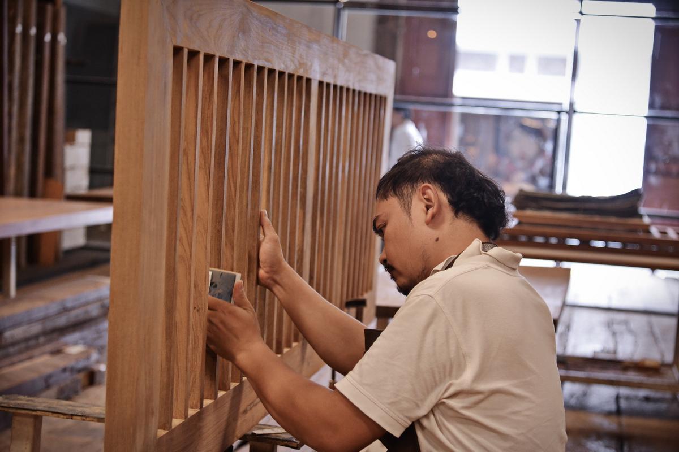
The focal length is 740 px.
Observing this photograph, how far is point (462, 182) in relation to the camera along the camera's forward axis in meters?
1.42

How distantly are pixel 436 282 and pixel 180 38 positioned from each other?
59cm

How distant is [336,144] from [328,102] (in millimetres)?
135

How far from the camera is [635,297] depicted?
21.6 ft

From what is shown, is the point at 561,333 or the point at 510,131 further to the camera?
the point at 510,131

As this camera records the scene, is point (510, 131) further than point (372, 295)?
Yes

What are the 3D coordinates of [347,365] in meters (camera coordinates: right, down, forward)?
(0.02, 0.34, 1.78)

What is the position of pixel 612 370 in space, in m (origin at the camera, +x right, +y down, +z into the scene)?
(1.33, 0.71, 3.63)

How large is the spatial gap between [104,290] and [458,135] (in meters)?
3.57

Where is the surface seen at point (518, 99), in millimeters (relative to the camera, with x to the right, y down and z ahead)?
(1577, -1114, 6543)

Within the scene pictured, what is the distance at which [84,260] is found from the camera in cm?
554

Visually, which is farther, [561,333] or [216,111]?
[561,333]

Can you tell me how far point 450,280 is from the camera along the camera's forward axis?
125cm

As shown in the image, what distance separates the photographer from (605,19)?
625 centimetres

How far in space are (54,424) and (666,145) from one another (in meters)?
5.24

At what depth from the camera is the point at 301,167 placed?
1.85 metres

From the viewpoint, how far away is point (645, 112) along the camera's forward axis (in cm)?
626

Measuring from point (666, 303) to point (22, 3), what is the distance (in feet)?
18.5

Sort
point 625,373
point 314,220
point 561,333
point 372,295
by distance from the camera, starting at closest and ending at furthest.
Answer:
point 314,220
point 372,295
point 625,373
point 561,333

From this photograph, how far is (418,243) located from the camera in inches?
55.3

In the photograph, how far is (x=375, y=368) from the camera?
4.03ft

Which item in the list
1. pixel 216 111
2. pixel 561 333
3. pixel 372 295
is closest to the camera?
pixel 216 111

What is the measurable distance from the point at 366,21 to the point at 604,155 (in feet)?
7.99
